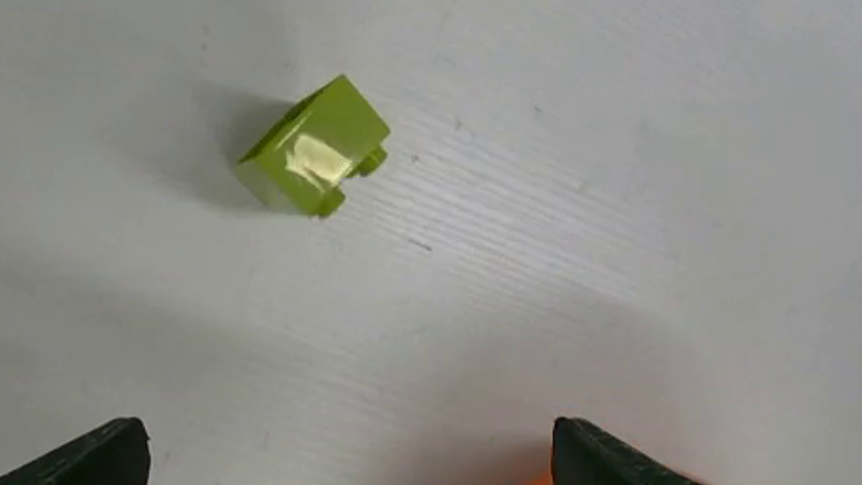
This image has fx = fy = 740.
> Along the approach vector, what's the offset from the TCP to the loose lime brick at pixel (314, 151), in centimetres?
7.9
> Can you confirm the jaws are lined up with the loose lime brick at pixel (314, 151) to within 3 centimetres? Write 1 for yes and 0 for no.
1
